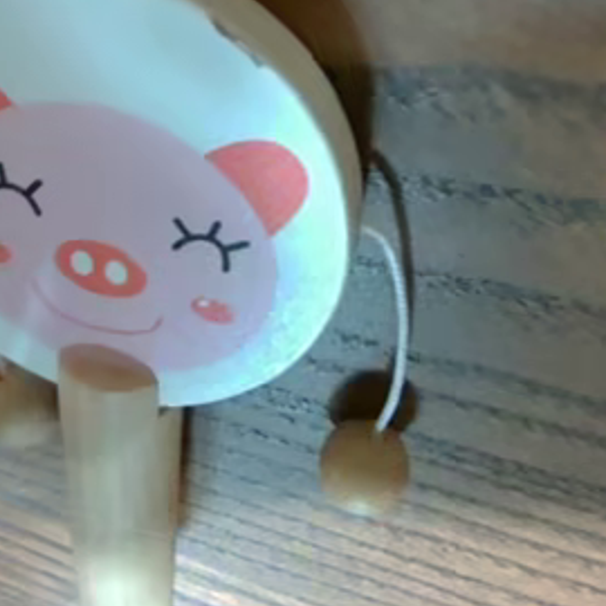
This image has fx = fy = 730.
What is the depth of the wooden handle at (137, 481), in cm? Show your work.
Physical span ~ 1.4 cm
Edge pixels: (68, 481), (178, 481)
Span in pixels = 178 - 68 = 110 px
Distance = focal length * physical span / span in pixels = 730 * 1.4 / 110 = 9.3 cm
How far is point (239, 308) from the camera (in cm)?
7.6
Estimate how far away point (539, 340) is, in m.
0.088
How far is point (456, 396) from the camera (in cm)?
9.6
